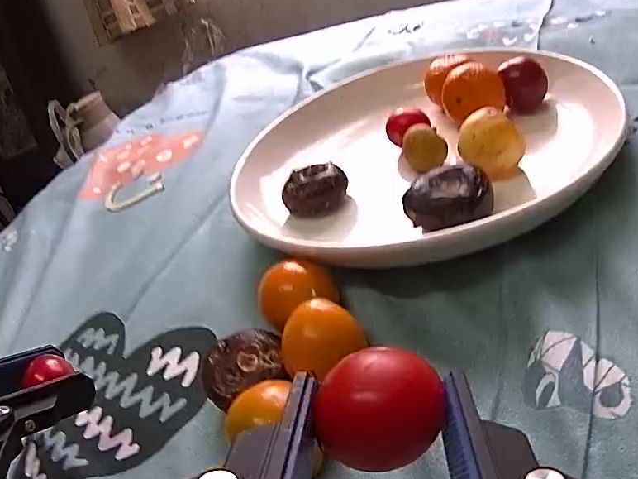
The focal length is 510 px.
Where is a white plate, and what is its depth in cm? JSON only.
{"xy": [576, 135], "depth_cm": 29.4}
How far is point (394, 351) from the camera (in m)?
0.116
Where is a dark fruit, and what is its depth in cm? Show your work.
Position in the image: (452, 194)
Endpoints: (403, 207), (491, 185)
Size in the image = √((491 − 403)² + (207 − 185)²) = 91 px
Actual size ≈ 4.6 cm
Depth = focal length × actual size / size in the image = 510 × 4.6 / 91 = 25.8 cm
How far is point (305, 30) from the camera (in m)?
1.198
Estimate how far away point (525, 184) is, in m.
0.276
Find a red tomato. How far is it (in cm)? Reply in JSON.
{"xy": [378, 411], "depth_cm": 10.1}
